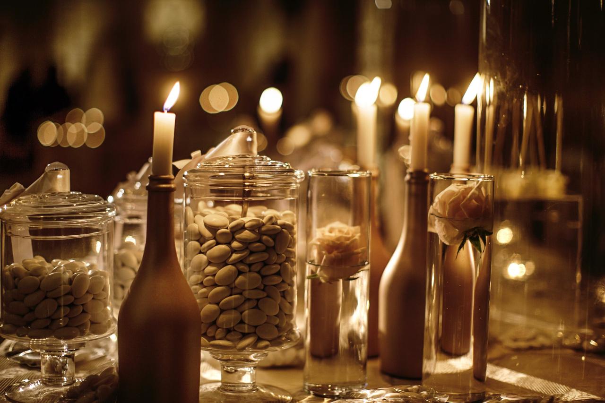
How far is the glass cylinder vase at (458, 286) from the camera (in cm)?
71.4
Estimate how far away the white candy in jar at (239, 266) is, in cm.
70.0
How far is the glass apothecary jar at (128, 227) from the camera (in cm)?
95.7
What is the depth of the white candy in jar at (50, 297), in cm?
69.0
